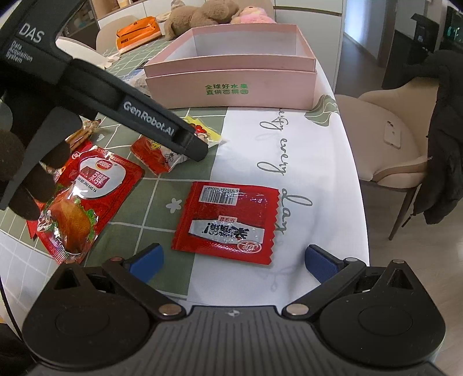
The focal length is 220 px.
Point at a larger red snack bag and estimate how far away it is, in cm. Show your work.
Pixel: (229, 221)
Endpoints: (182, 212), (274, 227)
Size in the image = √((274 − 182)² + (227 − 212)²) = 93 px
True size ≈ 7.4 cm
Depth = focal length × true size ÷ size in the image = 220 × 7.4 ÷ 93 = 17.5 cm
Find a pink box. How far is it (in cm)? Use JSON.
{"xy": [238, 64], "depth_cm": 20.5}
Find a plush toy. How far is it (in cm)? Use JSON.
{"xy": [214, 12], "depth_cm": 42.2}
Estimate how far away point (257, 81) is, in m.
0.217
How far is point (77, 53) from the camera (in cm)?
39.9
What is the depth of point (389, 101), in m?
0.744
